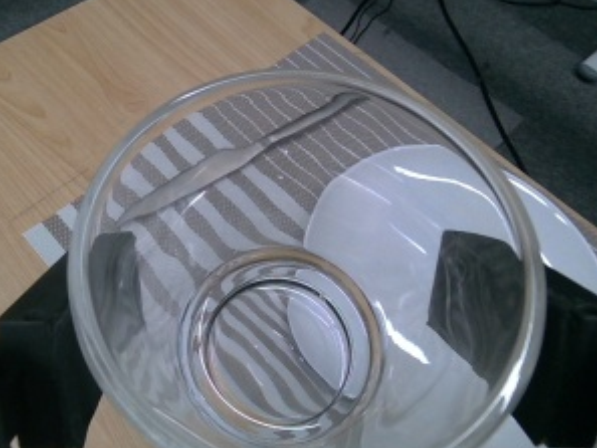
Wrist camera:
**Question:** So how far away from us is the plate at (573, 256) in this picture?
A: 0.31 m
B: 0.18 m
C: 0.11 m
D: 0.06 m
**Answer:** A: 0.31 m

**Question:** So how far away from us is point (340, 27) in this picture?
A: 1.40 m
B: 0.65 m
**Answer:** A: 1.40 m

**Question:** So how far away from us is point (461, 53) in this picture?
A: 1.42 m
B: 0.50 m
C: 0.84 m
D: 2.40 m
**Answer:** A: 1.42 m

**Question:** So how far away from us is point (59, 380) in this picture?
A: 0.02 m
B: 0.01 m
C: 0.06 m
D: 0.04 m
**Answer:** C: 0.06 m

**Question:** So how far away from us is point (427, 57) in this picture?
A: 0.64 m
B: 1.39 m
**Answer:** B: 1.39 m

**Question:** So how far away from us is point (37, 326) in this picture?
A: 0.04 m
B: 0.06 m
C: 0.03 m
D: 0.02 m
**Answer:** B: 0.06 m

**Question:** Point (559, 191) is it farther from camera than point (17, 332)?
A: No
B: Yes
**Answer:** B: Yes

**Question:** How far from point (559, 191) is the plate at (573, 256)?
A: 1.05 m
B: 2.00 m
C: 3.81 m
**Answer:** A: 1.05 m

